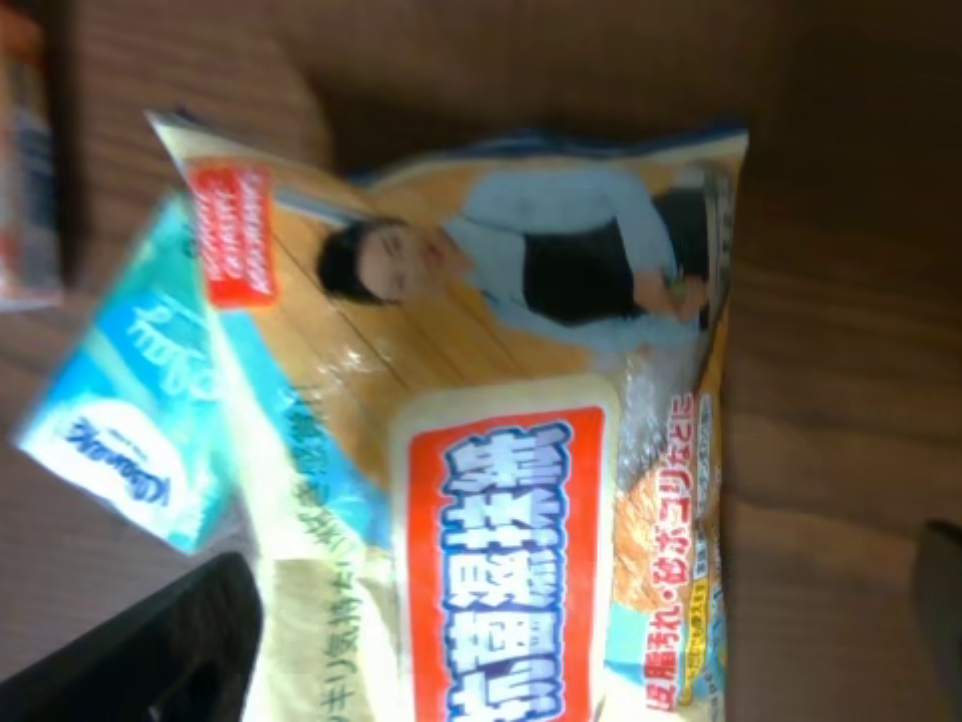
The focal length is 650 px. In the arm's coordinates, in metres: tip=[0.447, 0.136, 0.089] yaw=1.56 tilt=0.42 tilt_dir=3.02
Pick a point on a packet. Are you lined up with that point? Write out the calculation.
Packet: pixel (467, 309)
Where the gripper would land: (557, 521)
Gap right in the picture ≈ -0.018 m
Gap up in the picture ≈ 0.044 m
Picture right, in the arm's axes = (cos(yaw), sin(yaw)) = (cos(1.56), sin(1.56)) = (0.011, 1.000)
Picture up, in the arm's axes = (-sin(yaw), cos(yaw)) = (-1.000, 0.011)
Move = gap right × picture right + gap up × picture up = -0.018 × (0.011, 1.000) + 0.044 × (-1.000, 0.011) = (-0.044, -0.018) m
Target = tip + move = (0.447, 0.136) + (-0.044, -0.018) = (0.403, 0.118) m
Length of the move = √((-0.044)² + (-0.018)²) = 0.048 m
Lined up (within 0.02 m)? 0.048 ≥ 0.02, so no
